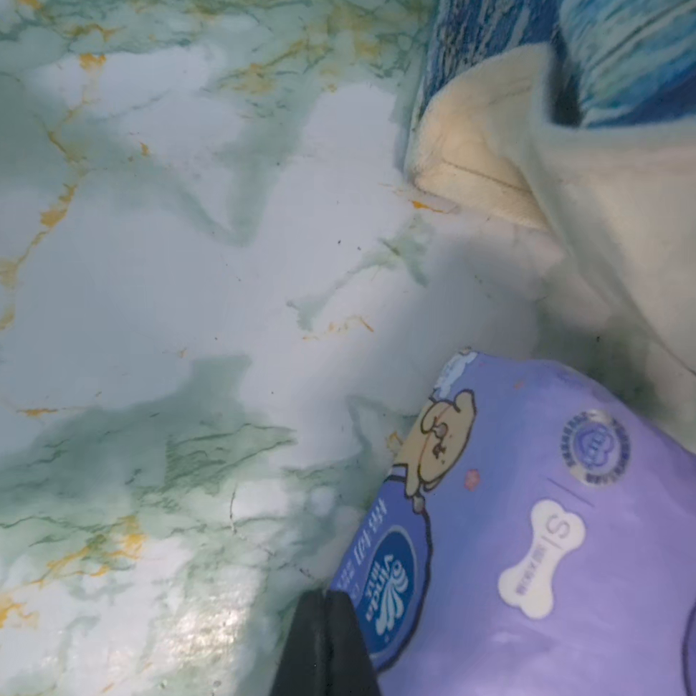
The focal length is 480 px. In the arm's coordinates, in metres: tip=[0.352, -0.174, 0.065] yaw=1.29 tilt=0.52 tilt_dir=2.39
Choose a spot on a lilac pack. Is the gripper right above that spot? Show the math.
Lilac pack: at (594, 602)
Going straight down, the gripper lands at: (272, 524)
Offset right in the image: about 0.059 m
Offset up in the image: about -0.001 m
Image right, in the arm's axes = (cos(yaw), sin(yaw)) = (cos(1.29), sin(1.29)) = (0.277, 0.961)
Image up, in the arm's axes = (-sin(yaw), cos(yaw)) = (-0.961, 0.277)
Move = offset right * image right + offset up * image up = 0.059 * (0.277, 0.961) + (-0.001) * (-0.961, 0.277) = (0.017, 0.056) m
Goal = tip + move = (0.352, -0.174) + (0.017, 0.056) = (0.369, -0.118) m
Distance to move = sqrt(0.017^2 + 0.056^2) = 0.059 m
Lined up (within 0.02 m)? 0.059 >= 0.02, so no
